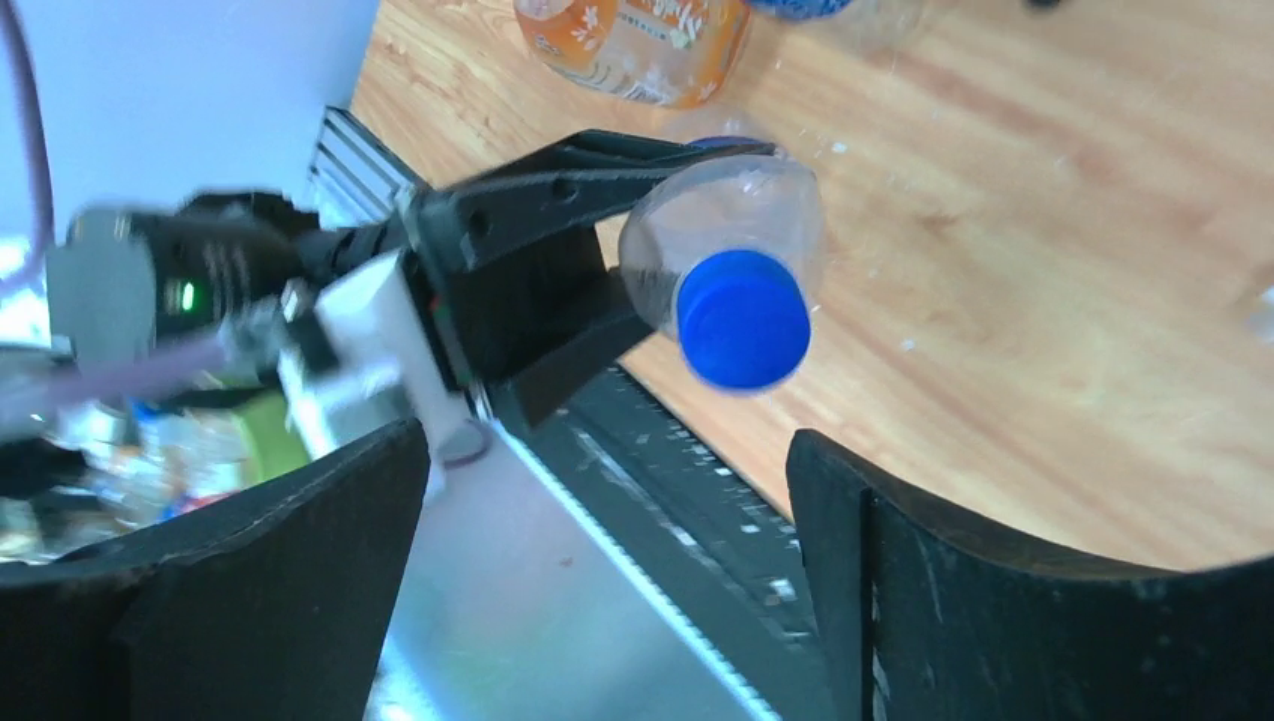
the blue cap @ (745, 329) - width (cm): 2.9
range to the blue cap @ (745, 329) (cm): 14.1
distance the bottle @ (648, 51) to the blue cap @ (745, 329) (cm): 28.3
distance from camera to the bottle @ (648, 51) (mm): 368
